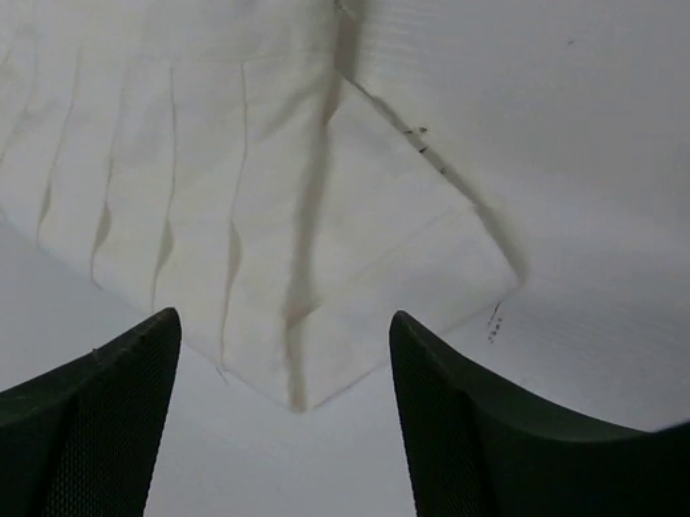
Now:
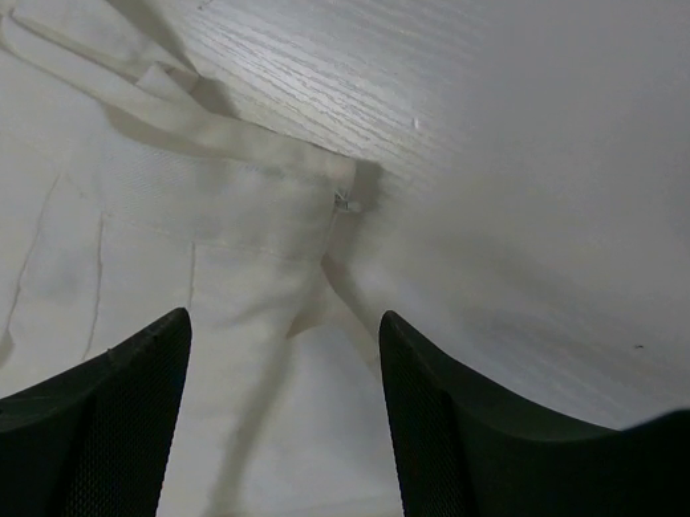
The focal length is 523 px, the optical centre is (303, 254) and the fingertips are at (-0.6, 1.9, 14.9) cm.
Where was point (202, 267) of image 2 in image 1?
[250, 80]
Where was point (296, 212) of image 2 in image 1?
[309, 11]
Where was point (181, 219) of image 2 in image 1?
[230, 44]
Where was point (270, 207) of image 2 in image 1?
[290, 12]
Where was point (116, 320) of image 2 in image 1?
[192, 157]
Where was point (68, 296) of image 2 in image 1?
[151, 151]
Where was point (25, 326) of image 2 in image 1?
[121, 193]
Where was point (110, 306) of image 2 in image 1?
[186, 146]
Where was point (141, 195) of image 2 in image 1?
[198, 35]
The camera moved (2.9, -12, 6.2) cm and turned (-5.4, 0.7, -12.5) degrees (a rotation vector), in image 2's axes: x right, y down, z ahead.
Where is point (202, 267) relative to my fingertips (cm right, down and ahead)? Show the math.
In image 1: (250, 80)
Lens distortion: small
Without the rotation = (250, 80) rotated by (5.4, -0.7, 12.5) degrees = (287, 15)
Shift in y = 15 − 267 = -252 px
Pixels from centre = 15 − 254 = -239 px
Depth = (focal length × move down − pixels from centre × move ahead) ÷ shift = (523 × (-12) − (-239) × 6.2) ÷ (-252) = (-6276 − (-1481.8)) ÷ (-252) = -4794.2 ÷ (-252) = 19.0 cm
Right of the camera = (x − centre x) × depth ÷ focal length = (202 − 303) × 19.0 ÷ 523 = -3.7 cm
Down from the camera = (y − centre y) × depth ÷ focal length = (267 − 254) × 19.0 ÷ 523 = 0.5 cm
Offset = (right, down, depth) − fingertips = (-3.7, 0.5, 19.0) − (-0.6, 1.9, 14.9) = (-3.1, -1.4, 4.1) cm
Is that point where the fingertips would close? no
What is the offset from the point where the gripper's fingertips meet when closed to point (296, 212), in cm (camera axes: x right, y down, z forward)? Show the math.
In image 1: (309, 11)
Lens distortion: small
Without the rotation = (309, 11) rotated by (5.4, -0.7, 12.5) degrees = (363, -44)
Shift in y = -44 − 212 = -256 px
Pixels from centre = -44 − 254 = -298 px
Depth = (focal length × move down − pixels from centre × move ahead) ÷ shift = (523 × (-12) − (-298) × 6.2) ÷ (-256) = (-6276 − (-1847.6)) ÷ (-256) = -4428.4 ÷ (-256) = 17.3 cm
Right of the camera = (x − centre x) × depth ÷ focal length = (296 − 303) × 17.3 ÷ 523 = -0.2 cm
Down from the camera = (y − centre y) × depth ÷ focal length = (212 − 254) × 17.3 ÷ 523 = -1.4 cm
Offset = (right, down, depth) − fingertips = (-0.2, -1.4, 17.3) − (-0.6, 1.9, 14.9) = (0.4, -3.3, 2.4) cm
Is that point where the fingertips would close? no
